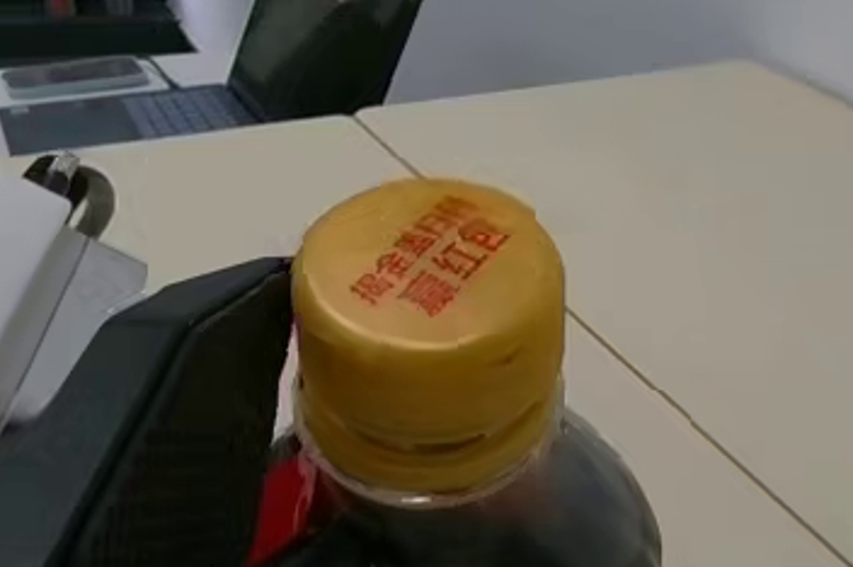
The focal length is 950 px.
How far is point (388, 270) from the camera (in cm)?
8.8
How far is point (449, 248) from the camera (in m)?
0.091
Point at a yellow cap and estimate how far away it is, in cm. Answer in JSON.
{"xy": [425, 279], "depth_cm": 8.7}
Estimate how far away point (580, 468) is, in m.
0.100
